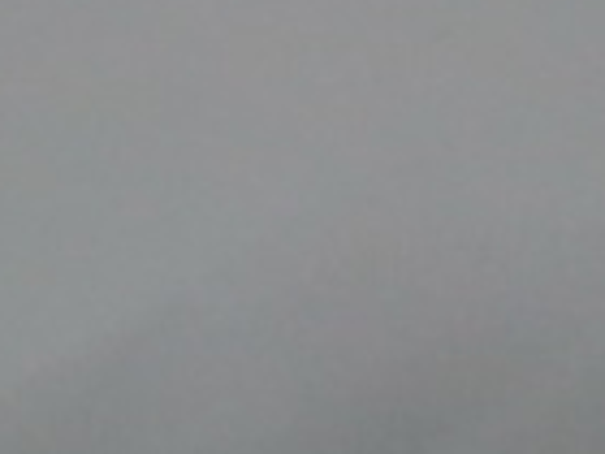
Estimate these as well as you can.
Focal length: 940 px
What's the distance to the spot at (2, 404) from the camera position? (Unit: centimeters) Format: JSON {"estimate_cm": 15.2}
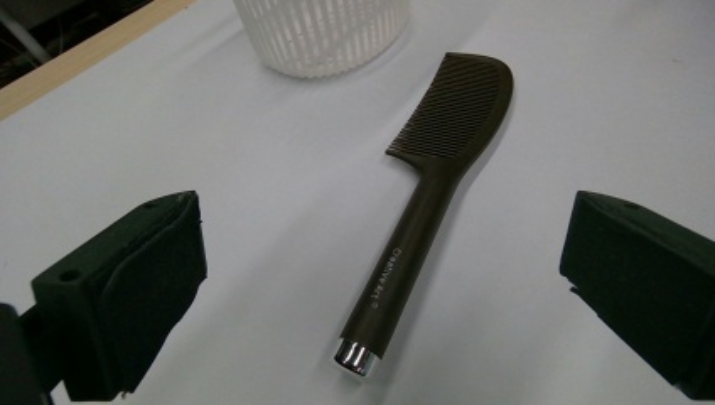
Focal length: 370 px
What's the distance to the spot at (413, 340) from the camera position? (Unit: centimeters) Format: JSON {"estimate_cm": 15.0}
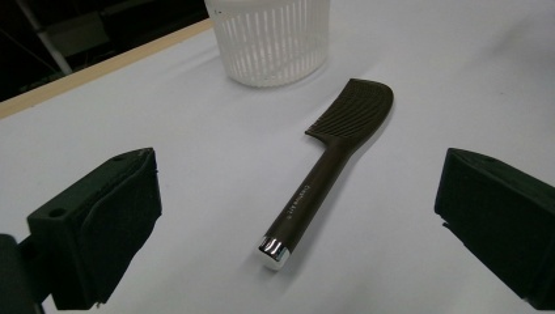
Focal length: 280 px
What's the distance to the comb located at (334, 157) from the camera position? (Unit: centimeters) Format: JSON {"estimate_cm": 20.3}
